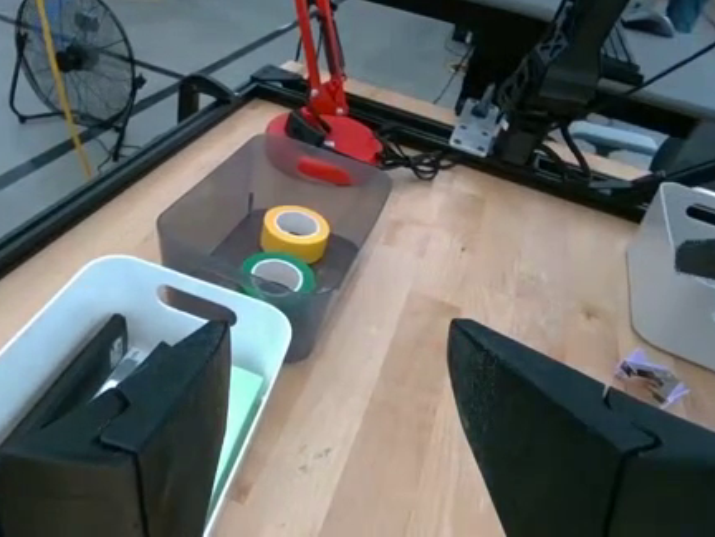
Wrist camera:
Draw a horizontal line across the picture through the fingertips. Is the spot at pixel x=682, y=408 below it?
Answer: yes
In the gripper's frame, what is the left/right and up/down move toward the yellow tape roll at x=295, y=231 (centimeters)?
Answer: left 0.4 centimeters and down 10.3 centimeters
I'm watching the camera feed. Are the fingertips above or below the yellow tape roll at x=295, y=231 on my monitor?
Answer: below
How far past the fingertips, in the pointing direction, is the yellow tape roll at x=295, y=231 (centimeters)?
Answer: 37.5 centimeters
